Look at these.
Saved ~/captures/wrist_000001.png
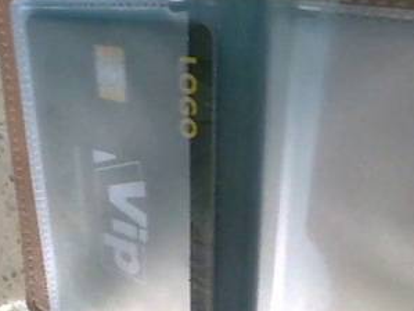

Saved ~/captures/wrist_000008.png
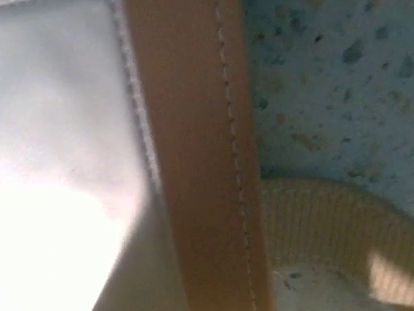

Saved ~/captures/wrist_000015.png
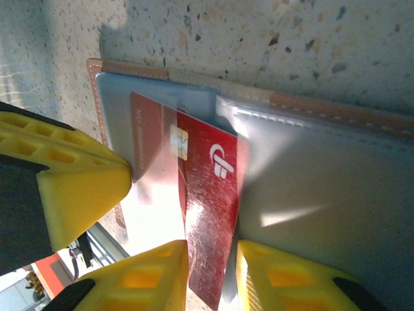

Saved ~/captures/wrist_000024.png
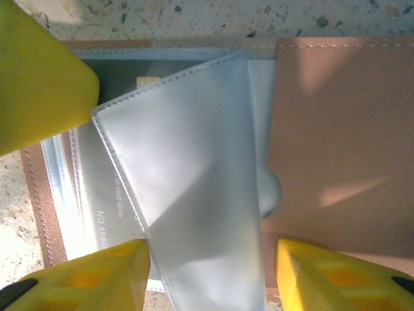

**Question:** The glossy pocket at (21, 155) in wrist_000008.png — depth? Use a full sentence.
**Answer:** The glossy pocket at (21, 155) in wrist_000008.png appears at a camera distance of 84 mm.

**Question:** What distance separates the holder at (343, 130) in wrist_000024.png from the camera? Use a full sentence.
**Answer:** The holder at (343, 130) in wrist_000024.png lies at roughly 86 mm from the camera.

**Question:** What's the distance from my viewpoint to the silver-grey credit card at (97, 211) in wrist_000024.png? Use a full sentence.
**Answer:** The estimated depth of the silver-grey credit card at (97, 211) in wrist_000024.png from the camera is 113 mm.

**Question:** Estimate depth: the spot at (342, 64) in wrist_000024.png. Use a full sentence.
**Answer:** The distance from the camera to the spot at (342, 64) in wrist_000024.png is 82 mm.

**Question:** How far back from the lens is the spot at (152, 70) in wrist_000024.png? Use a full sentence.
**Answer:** In camera coordinates, the spot at (152, 70) in wrist_000024.png has a depth of 90 mm.

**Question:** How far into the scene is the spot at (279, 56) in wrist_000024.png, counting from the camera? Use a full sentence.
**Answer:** The camera is separated from the spot at (279, 56) in wrist_000024.png by 84 mm.

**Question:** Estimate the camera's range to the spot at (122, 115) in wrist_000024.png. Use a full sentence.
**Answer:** The distance from the camera to the spot at (122, 115) in wrist_000024.png is 79 mm.

